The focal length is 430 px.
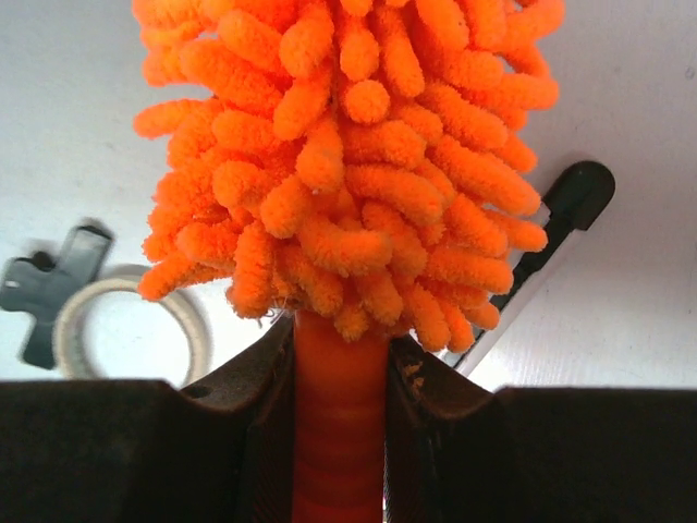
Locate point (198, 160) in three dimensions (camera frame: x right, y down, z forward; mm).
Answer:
(-30, -22, 88)

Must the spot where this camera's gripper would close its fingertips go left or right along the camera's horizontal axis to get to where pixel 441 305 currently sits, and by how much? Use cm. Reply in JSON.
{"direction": "right", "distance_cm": 2.5}

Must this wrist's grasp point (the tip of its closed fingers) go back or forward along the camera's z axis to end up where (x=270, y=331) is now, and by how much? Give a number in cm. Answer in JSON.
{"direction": "back", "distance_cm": 2.6}

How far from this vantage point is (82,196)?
261mm

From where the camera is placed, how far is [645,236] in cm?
22.6

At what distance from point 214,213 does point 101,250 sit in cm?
20.7

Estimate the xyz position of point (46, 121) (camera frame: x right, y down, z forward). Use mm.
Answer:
(-181, -87, 257)

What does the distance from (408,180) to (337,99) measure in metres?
0.022

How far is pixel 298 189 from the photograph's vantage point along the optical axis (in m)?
0.082

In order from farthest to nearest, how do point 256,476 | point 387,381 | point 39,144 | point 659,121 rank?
point 39,144 → point 659,121 → point 387,381 → point 256,476

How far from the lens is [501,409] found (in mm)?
39

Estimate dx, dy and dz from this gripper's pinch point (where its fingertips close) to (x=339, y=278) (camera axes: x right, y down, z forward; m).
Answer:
(0.000, -0.015, -0.058)

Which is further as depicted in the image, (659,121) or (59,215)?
(59,215)

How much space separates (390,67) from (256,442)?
0.235ft

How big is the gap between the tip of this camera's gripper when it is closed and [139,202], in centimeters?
17.2

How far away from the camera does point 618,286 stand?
231mm

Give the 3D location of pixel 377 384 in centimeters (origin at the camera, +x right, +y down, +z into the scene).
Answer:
(0.7, 2.9, 10.6)

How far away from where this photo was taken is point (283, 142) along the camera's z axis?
3.30 inches

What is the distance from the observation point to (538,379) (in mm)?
243

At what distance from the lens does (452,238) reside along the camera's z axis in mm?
100

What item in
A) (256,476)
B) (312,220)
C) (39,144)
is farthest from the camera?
(39,144)

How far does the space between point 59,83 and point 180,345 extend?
171 mm

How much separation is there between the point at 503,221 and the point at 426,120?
0.035 m

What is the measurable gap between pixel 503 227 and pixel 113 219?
238 mm

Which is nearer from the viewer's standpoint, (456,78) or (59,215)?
(456,78)

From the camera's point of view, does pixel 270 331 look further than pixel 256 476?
Yes

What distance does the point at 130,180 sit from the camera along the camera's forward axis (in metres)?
0.256
